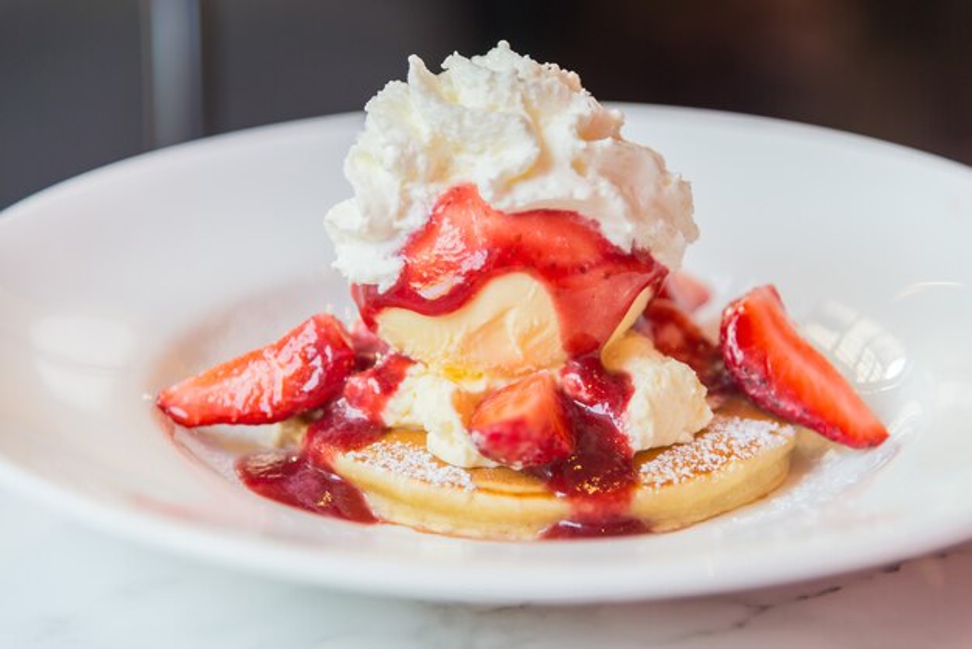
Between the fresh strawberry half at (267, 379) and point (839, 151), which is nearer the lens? The fresh strawberry half at (267, 379)
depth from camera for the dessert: About 419 mm
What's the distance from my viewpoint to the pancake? About 399 mm
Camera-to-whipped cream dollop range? About 409 mm
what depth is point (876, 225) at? About 502 mm
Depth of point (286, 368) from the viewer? About 434 mm
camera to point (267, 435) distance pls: About 440 mm
